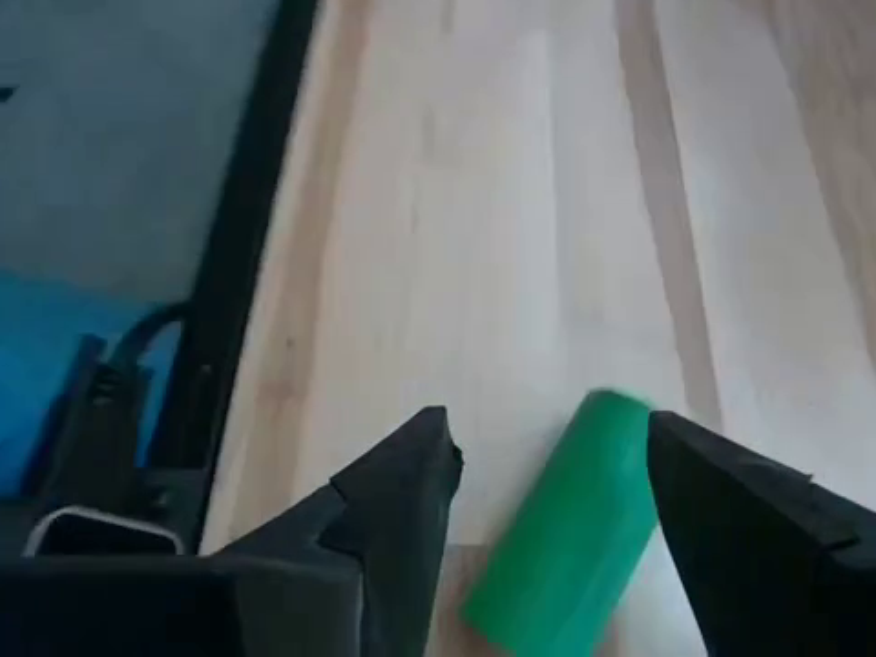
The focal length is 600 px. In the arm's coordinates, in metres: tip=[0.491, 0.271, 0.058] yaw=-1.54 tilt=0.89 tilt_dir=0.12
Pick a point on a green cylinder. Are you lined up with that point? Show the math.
Green cylinder: pixel (570, 521)
Spot straight below the gripper: (556, 475)
Error right in the picture ≈ 0.003 m
Error up in the picture ≈ -0.010 m
Picture right, in the arm's axes = (cos(yaw), sin(yaw)) = (cos(-1.54), sin(-1.54)) = (0.031, -1.000)
Picture up, in the arm's axes = (-sin(yaw), cos(yaw)) = (1.000, 0.031)
Move = error right × picture right + error up × picture up = 0.003 × (0.031, -1.000) + (-0.010) × (1.000, 0.031) = (-0.010, -0.003) m
Goal = tip + move = (0.491, 0.271) + (-0.010, -0.003) = (0.481, 0.268) m
Distance to move = √((-0.010)² + (-0.003)²) = 0.010 m
Lined up (within 0.02 m)? 0.010 < 0.02, so yes
